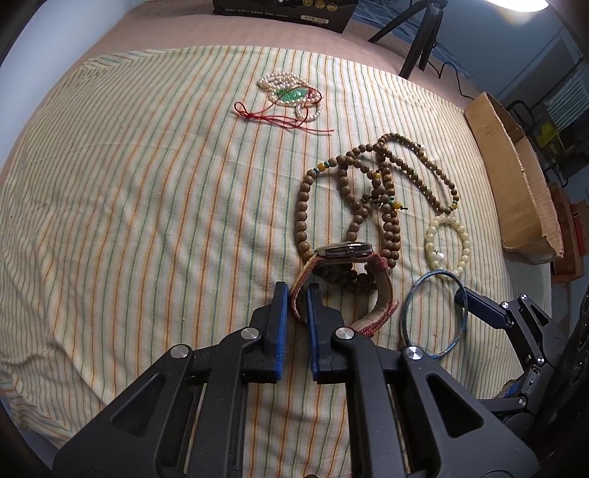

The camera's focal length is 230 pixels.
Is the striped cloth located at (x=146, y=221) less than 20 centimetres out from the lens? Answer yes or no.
yes
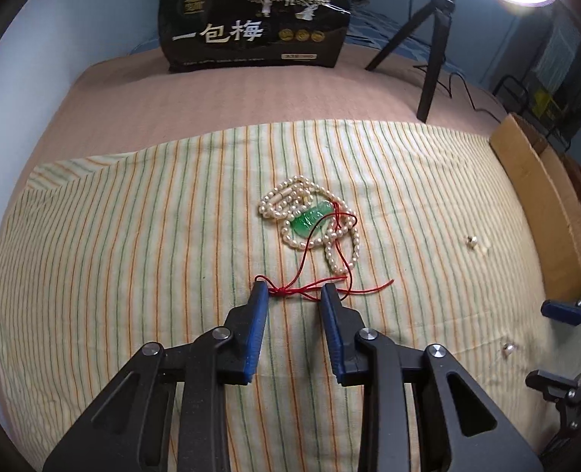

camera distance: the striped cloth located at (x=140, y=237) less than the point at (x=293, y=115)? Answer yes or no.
yes
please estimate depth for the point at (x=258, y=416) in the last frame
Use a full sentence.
From the lens, the point at (x=258, y=416) in the last frame is about 9.5 centimetres away.
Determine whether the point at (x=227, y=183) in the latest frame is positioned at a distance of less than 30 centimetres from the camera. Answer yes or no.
yes
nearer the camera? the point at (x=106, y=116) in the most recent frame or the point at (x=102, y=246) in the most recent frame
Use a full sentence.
Comparing the point at (x=106, y=116) in the most recent frame and the point at (x=102, y=246) in the most recent frame, the smaller distance from the camera belongs to the point at (x=102, y=246) in the most recent frame.
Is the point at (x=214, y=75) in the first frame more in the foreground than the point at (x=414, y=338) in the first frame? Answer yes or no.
no
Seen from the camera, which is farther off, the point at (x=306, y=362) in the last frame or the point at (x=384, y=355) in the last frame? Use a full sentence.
Between the point at (x=306, y=362) in the last frame and the point at (x=384, y=355) in the last frame, the greater distance from the camera belongs to the point at (x=306, y=362) in the last frame.
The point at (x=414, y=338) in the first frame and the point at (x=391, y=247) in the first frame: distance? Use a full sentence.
A straight line from the point at (x=414, y=338) in the first frame to the point at (x=391, y=247) in the first frame would be 7.1 centimetres long.
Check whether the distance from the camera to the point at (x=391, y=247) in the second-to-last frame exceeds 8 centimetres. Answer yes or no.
yes
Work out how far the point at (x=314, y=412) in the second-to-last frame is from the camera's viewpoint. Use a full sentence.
The point at (x=314, y=412) in the second-to-last frame sits 10.8 centimetres from the camera.
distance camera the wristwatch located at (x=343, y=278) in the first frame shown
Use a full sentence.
The wristwatch located at (x=343, y=278) in the first frame shown is at a depth of 13.4 centimetres.
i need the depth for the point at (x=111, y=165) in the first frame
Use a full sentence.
The z-distance from the camera to the point at (x=111, y=165) in the first frame is 12.3 centimetres.
